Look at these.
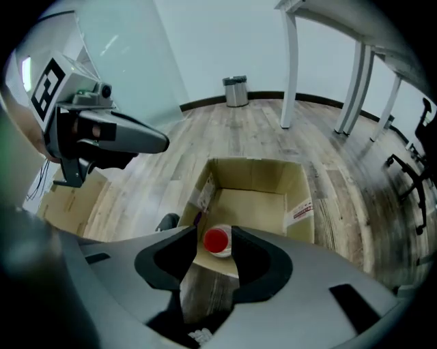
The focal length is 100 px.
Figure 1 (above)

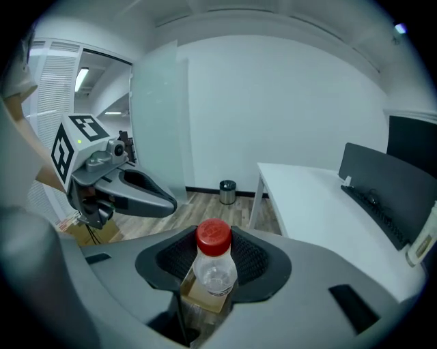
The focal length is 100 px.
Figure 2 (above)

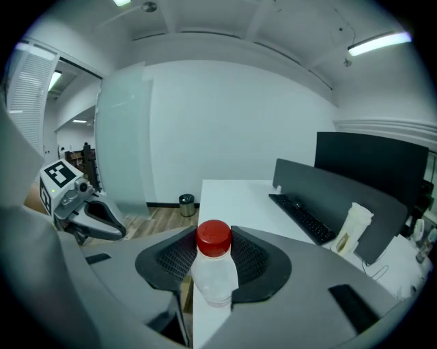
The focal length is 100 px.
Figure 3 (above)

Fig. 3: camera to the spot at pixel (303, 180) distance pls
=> ~47.1 cm
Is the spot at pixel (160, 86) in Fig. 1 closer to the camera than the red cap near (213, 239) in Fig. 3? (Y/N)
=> N
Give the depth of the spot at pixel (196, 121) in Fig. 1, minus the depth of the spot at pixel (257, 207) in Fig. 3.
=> 35.9 cm
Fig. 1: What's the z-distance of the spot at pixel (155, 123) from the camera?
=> ~111.9 cm
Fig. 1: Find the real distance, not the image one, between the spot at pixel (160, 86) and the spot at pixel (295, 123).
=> ~126.9 cm
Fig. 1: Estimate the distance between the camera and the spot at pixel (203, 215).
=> ~32.9 cm
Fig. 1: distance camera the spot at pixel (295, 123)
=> ~60.3 cm
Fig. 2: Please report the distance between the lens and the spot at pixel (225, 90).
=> ~110.5 cm
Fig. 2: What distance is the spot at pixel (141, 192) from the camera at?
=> ~10.9 cm
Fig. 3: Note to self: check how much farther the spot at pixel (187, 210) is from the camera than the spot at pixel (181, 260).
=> ~141.1 cm
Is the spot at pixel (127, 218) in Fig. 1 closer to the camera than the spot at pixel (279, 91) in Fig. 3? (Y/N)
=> Y
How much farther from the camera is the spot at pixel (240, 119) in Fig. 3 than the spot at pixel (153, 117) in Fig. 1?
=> 36.1 cm
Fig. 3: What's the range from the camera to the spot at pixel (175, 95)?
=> ~123.1 cm
